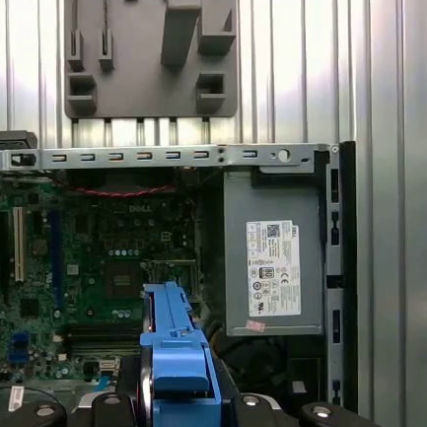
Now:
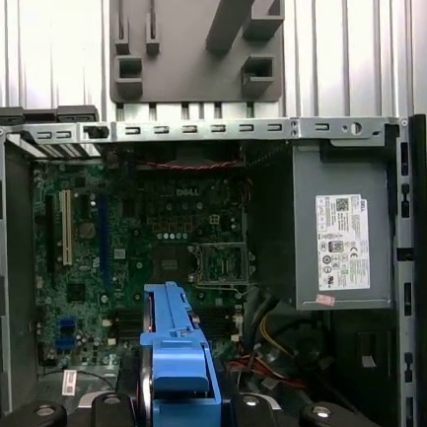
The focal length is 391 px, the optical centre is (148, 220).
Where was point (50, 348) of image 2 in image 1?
[4, 362]
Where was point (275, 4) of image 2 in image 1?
[228, 19]
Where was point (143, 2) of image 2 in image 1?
[98, 17]
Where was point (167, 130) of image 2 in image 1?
[93, 157]
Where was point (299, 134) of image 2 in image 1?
[227, 161]
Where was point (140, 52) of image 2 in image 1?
[95, 68]
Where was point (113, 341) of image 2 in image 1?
[64, 357]
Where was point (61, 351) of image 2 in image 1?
[15, 365]
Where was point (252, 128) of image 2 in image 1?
[179, 155]
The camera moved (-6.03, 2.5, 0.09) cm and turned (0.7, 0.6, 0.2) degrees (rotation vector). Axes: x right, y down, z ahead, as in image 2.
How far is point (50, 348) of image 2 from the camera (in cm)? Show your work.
Match in image 1: (4, 362)
Lens distortion: small
Corrected for the turn = (4, 362) rotated by (-0.7, -0.6, -0.2) degrees = (-1, 369)
Parallax in x = -1 - 50 = -51 px
Pixels from centre = -1 - 148 = -149 px
Depth = (focal length * move right - pixels from centre * move ahead) / parallax = (391 * (-6.03) - (-149) * 0.09) / (-51) = (-2357.73 - (-13.41)) / (-51) = -2344.32 / (-51) = 46.0 cm
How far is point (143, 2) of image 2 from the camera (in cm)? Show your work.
Match in image 1: (98, 17)
Lens distortion: small
Corrected for the turn = (98, 17) rotated by (-0.7, -0.6, -0.2) degrees = (93, 23)
Parallax in x = 93 - 143 = -50 px
Pixels from centre = 93 - 148 = -55 px
Depth = (focal length * move right - pixels from centre * move ahead) / parallax = (391 * (-6.03) - (-55) * 0.09) / (-50) = (-2357.73 - (-4.95)) / (-50) = -2352.78 / (-50) = 47.1 cm
